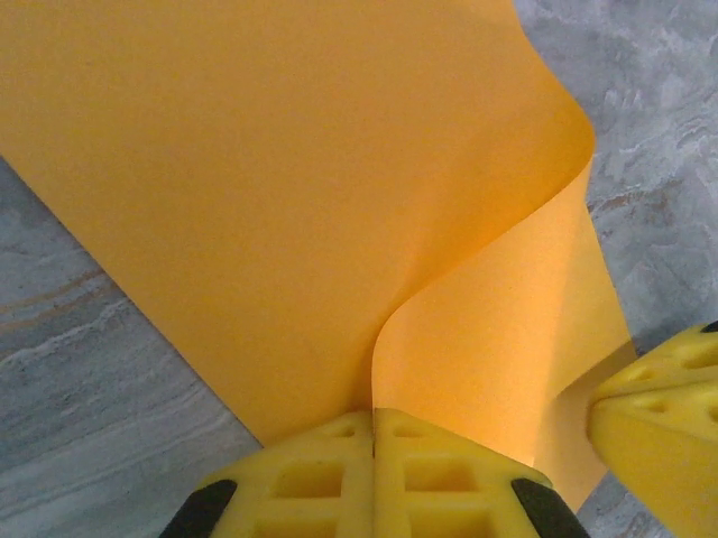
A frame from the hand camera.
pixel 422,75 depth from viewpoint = 89mm
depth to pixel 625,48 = 116mm
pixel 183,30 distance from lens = 68mm
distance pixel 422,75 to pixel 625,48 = 67mm
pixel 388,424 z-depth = 81mm
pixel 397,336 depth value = 93mm
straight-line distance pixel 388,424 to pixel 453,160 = 55mm
